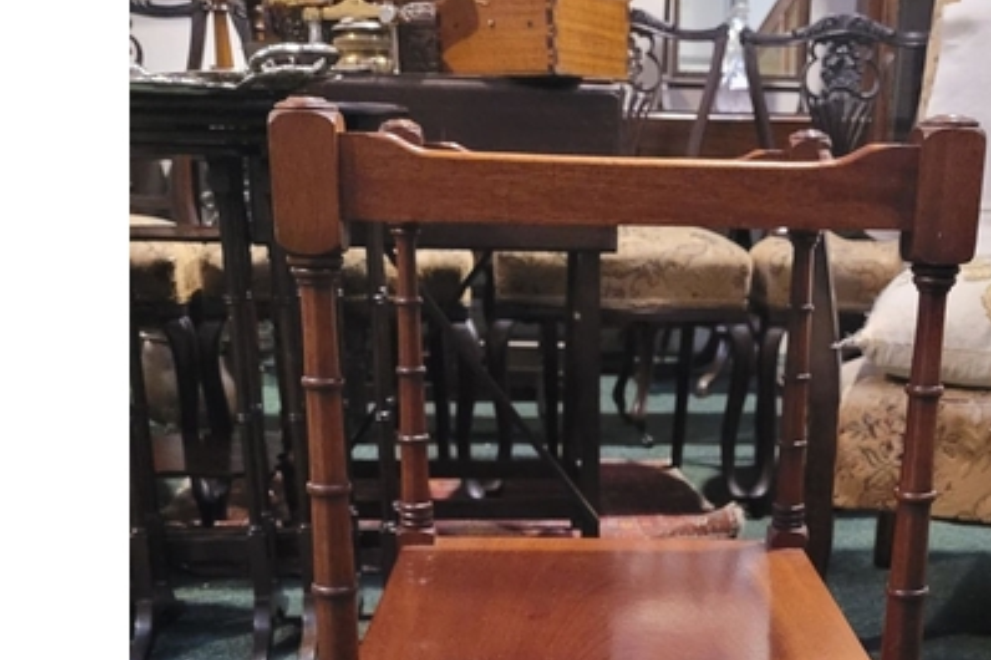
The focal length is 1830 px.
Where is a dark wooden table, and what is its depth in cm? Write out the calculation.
Position in the image: (250, 225)
Edges: (145, 648), (474, 80)
Size in pixels = √((474 - 145)² + (648 - 80)²) = 656 px
Physical size ≈ 77.2 cm
Depth = focal length · physical size / size in pixels = 1830 · 77.2 / 656 = 215.4 cm
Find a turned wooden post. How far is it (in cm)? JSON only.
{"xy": [319, 379], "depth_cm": 135.0}
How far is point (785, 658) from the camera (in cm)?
151.9
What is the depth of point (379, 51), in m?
2.174
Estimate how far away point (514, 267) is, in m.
2.501
